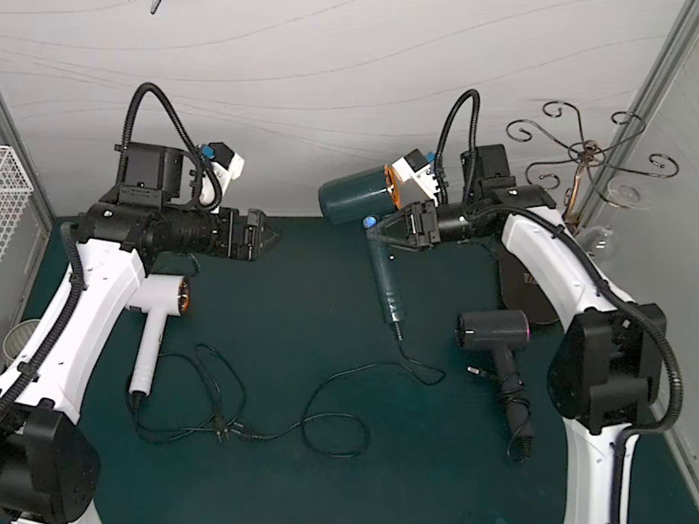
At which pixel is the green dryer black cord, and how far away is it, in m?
(237, 438), 0.914 m
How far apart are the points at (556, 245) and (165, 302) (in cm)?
67.0
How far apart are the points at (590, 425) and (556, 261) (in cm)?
18.2
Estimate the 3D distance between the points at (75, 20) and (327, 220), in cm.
53.4
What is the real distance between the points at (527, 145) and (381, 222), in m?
0.29
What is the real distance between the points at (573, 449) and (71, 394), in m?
0.54
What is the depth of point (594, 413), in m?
0.59
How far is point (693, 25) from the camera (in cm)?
91.6
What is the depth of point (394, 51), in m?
0.98
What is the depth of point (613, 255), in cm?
88.0
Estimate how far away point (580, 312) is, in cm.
58.9
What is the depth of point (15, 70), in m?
1.00
